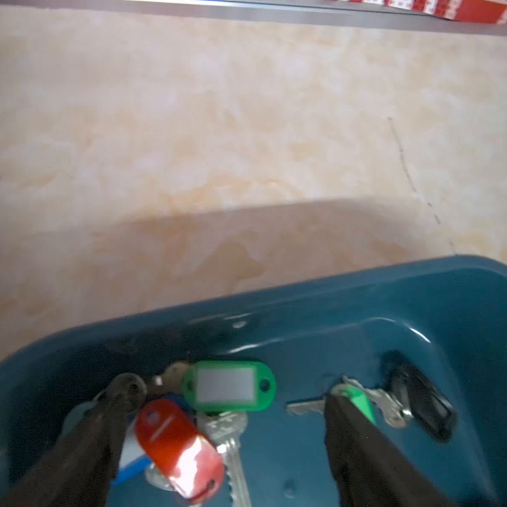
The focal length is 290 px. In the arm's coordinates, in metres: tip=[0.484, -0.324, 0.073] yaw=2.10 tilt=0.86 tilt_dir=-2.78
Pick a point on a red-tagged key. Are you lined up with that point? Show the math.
Red-tagged key: pixel (180, 447)
Where the gripper would land if it went straight down: (203, 398)
Error right in the image: about -0.011 m
Error up in the image: about -0.018 m
Image right, in the arm's axes = (cos(yaw), sin(yaw)) = (cos(2.10), sin(2.10)) = (-0.505, 0.863)
Image up, in the arm's axes = (-sin(yaw), cos(yaw)) = (-0.863, -0.505)
Move = error right * image right + error up * image up = -0.011 * (-0.505, 0.863) + (-0.018) * (-0.863, -0.505) = (0.021, 0.000) m
New position = tip + move = (0.484, -0.324) + (0.021, 0.000) = (0.505, -0.324) m
Distance to move = sqrt(0.021^2 + 0.000^2) = 0.021 m
Lined up (within 0.02 m)? 0.021 >= 0.02, so no
